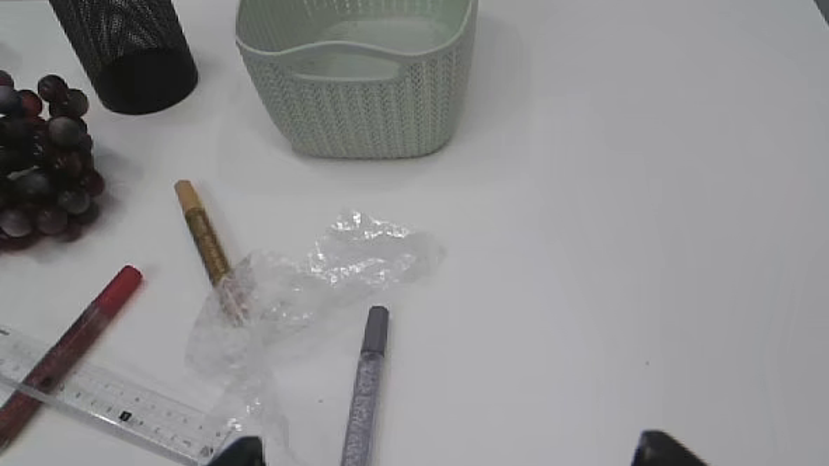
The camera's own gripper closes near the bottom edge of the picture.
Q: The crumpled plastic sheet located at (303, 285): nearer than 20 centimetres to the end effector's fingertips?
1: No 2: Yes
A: 1: No
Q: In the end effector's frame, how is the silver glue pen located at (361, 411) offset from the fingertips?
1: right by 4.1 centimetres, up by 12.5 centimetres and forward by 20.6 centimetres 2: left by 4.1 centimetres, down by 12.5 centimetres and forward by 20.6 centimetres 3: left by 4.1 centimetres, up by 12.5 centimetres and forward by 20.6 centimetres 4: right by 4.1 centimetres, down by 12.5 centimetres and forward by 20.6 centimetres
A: 2: left by 4.1 centimetres, down by 12.5 centimetres and forward by 20.6 centimetres
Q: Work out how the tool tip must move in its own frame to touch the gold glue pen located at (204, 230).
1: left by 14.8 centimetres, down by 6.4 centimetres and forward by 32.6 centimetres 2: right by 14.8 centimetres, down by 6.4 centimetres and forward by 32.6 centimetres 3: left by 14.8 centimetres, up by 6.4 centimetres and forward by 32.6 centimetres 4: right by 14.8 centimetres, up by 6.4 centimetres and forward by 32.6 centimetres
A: 1: left by 14.8 centimetres, down by 6.4 centimetres and forward by 32.6 centimetres
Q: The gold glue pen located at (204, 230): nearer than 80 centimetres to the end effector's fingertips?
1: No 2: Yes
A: 2: Yes
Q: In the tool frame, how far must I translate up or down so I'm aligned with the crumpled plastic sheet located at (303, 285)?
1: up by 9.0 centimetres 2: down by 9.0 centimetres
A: 2: down by 9.0 centimetres
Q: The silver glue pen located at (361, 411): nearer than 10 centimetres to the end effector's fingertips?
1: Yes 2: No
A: 2: No
